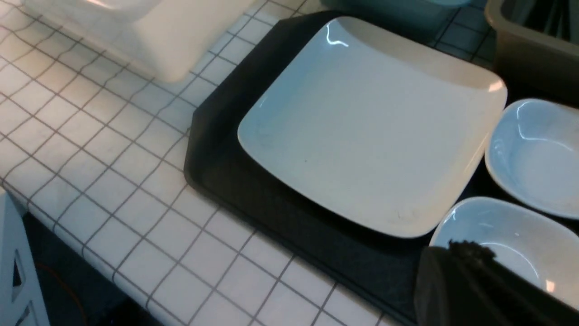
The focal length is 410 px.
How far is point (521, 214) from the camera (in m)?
0.395
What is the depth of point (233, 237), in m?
0.429
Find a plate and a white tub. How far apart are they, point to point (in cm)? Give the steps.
Plate: at (367, 127), depth: about 47.7 cm
White tub: at (157, 33), depth: about 45.2 cm
Gap across the image: about 25.5 cm
Depth gap = 47.7 - 45.2 = 2.5 cm
Straight-line distance = sqrt(gap across the image^2 + depth gap^2) = sqrt(25.5^2 + 2.5^2) = 25.6 cm
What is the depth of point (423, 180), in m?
0.440
